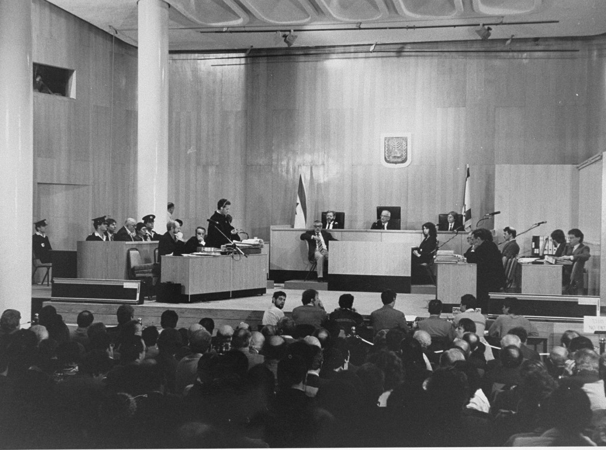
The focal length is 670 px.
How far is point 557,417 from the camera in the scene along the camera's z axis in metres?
3.57

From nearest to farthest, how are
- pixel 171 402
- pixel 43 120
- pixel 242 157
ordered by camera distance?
pixel 171 402 → pixel 43 120 → pixel 242 157

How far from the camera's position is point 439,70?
1367 centimetres

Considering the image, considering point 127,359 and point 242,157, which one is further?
point 242,157

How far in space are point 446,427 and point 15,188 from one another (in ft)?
18.1

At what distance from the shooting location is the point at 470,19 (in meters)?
12.1

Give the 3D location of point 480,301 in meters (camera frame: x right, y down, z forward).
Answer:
(2.24, 0.96, 8.49)

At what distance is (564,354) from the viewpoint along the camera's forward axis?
465 cm

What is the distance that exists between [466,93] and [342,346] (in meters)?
10.00

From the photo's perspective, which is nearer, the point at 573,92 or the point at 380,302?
the point at 380,302

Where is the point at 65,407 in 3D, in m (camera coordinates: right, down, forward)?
(-1.32, 1.02, 3.76)

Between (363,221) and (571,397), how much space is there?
10.3 m

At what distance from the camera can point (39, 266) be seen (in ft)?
34.1

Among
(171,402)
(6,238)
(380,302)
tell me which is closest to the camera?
(171,402)

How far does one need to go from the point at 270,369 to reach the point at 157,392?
0.74 m

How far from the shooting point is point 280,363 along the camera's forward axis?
3.88 metres

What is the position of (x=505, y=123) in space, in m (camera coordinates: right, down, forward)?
(4.03, -2.02, 13.39)

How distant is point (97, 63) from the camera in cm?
1298

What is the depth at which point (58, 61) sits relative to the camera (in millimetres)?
12000

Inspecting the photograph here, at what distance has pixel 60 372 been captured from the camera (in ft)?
13.6

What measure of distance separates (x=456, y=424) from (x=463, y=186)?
10.2 meters

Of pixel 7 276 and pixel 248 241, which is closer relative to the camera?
pixel 7 276

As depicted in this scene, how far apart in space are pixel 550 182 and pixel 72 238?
8811 mm
